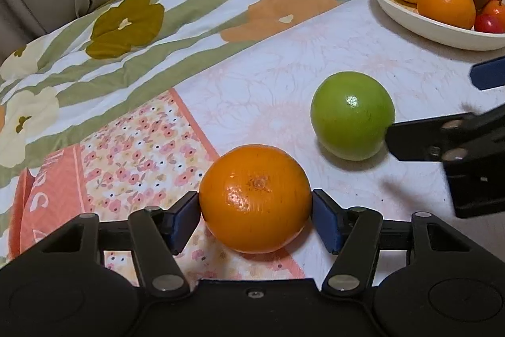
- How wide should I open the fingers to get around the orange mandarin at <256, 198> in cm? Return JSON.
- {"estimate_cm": 5.4}
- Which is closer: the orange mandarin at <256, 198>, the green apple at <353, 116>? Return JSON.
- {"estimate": "orange mandarin"}
